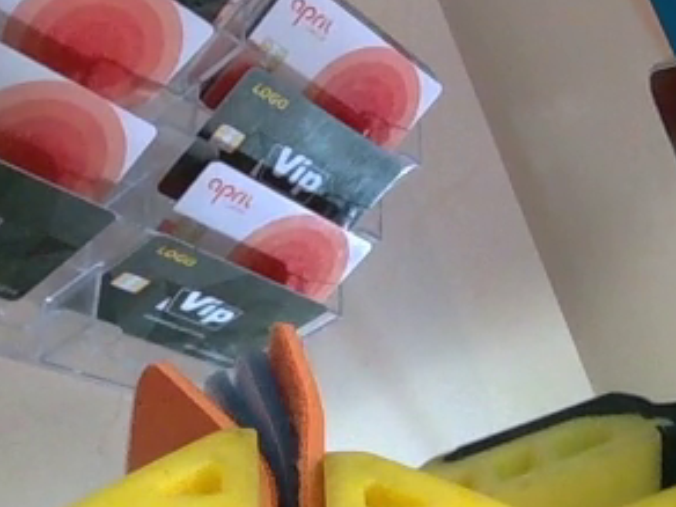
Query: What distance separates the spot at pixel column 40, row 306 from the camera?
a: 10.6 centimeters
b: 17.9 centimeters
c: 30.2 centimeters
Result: c
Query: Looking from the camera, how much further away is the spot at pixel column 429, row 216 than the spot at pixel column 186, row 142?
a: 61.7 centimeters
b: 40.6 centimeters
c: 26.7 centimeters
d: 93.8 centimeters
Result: c
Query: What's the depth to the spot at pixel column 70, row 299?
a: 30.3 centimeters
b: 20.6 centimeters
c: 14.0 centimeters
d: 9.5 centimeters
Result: a
